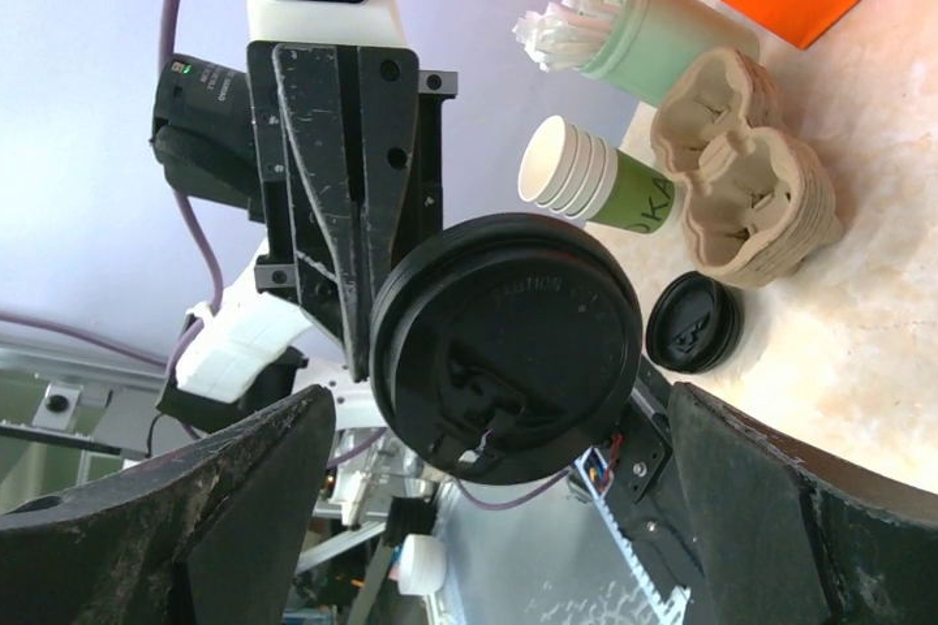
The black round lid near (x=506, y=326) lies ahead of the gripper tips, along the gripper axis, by 14 mm.
